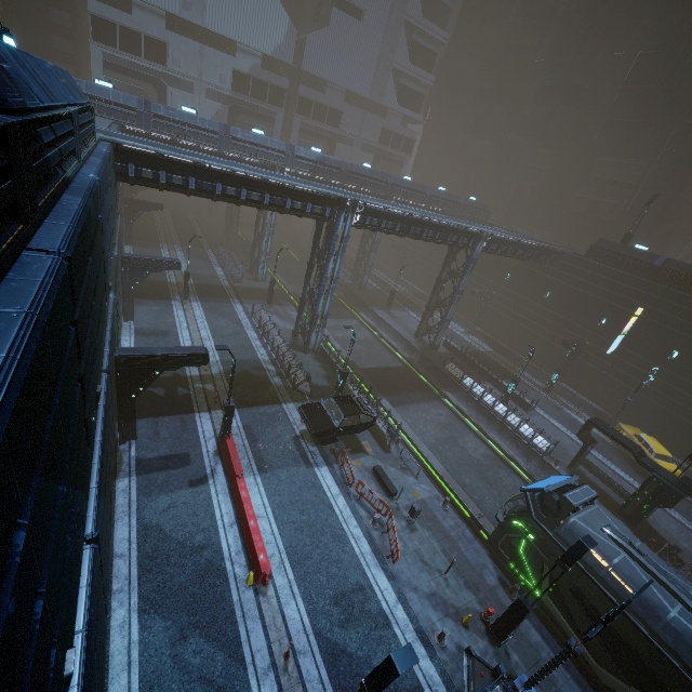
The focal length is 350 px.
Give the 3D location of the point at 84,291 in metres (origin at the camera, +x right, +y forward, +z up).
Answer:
(-4.43, 5.87, 0.93)

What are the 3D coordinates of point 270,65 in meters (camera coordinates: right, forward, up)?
(-11.22, 51.66, 41.89)

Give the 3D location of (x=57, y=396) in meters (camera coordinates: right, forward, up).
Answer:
(-3.10, 3.72, -0.54)

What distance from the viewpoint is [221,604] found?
38.4 ft

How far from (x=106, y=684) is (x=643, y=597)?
58.3 ft

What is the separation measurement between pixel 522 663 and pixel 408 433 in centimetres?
1209

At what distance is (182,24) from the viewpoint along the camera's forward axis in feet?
148

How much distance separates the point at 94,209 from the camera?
7.62 m

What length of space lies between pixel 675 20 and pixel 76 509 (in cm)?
6320

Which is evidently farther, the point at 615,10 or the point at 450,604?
the point at 615,10

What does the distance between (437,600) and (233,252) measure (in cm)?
4318

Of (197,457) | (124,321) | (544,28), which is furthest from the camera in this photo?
(544,28)

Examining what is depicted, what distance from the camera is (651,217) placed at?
140ft

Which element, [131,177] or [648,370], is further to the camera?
[648,370]

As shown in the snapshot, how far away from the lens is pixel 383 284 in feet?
167

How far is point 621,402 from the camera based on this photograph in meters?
32.3

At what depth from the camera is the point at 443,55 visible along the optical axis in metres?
62.2

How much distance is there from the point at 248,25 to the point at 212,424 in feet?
179

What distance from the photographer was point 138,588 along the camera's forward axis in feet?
37.7

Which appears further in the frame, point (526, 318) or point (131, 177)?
point (526, 318)

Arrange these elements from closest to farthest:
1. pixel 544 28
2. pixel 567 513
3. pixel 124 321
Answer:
1. pixel 567 513
2. pixel 124 321
3. pixel 544 28

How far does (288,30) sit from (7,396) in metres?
64.0

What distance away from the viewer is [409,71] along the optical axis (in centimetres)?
5816
